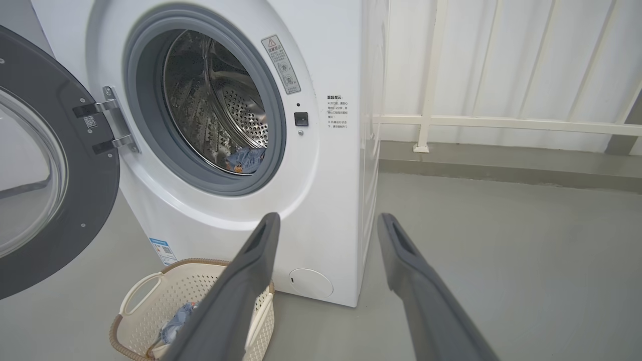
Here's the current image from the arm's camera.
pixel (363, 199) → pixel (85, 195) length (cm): 50.9
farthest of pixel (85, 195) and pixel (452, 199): pixel (452, 199)
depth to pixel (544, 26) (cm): 77.1
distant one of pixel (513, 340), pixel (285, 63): pixel (513, 340)
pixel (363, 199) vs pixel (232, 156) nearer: pixel (363, 199)
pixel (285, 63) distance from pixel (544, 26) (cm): 96.5
